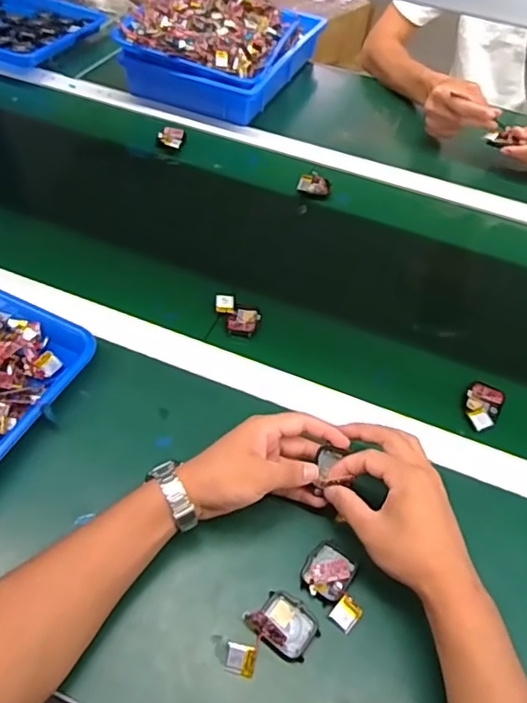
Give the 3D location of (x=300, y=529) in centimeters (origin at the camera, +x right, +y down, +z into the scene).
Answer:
(3.2, 15.4, 48.4)

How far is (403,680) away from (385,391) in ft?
0.934

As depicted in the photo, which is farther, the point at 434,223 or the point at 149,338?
the point at 149,338

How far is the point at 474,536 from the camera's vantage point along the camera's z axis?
49.6 centimetres

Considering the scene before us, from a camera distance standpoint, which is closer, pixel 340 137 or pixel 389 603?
pixel 389 603

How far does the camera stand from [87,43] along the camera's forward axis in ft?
3.229

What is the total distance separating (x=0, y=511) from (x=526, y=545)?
1.493 feet

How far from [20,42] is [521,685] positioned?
1109 mm

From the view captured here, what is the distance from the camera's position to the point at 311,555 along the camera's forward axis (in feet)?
1.536

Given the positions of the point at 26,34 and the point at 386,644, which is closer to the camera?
the point at 386,644

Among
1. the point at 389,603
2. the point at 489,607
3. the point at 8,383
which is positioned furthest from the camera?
the point at 8,383

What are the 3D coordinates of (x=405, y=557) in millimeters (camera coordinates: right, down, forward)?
(104, 150, 407)

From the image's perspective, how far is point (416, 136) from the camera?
92.2 cm

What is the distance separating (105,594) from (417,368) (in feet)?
1.248

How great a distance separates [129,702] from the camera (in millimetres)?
402

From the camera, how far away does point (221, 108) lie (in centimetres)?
87.0

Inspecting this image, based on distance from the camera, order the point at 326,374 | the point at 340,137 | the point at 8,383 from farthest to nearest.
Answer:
the point at 340,137, the point at 326,374, the point at 8,383

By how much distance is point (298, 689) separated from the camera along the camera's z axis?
16.14 inches

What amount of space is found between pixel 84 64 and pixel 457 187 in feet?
2.225

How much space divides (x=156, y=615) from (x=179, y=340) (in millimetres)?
659

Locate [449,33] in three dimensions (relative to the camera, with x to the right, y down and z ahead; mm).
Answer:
(351, -601, 1052)

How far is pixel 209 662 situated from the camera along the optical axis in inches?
16.53

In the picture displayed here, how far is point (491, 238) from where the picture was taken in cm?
80.0
